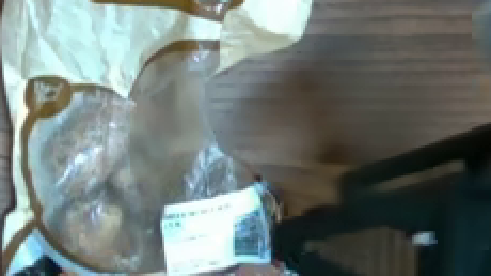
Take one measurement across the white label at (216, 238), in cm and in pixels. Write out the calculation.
Actual span ≈ 3.1 cm
Edges: (210, 200), (221, 268)
Span in the image = sqrt((221 - 210)^2 + (268 - 200)^2) = 69 px
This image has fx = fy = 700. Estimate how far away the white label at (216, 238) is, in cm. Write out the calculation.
Distance from the camera = focal length * actual span / span in the image = 700 * 3.1 / 69 = 31.4 cm
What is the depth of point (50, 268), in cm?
31.7
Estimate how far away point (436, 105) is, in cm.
39.8
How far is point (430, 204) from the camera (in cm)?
24.3
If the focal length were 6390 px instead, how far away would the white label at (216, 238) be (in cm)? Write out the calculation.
Distance from the camera = focal length * actual span / span in the image = 6390 * 3.1 / 69 = 287.1 cm
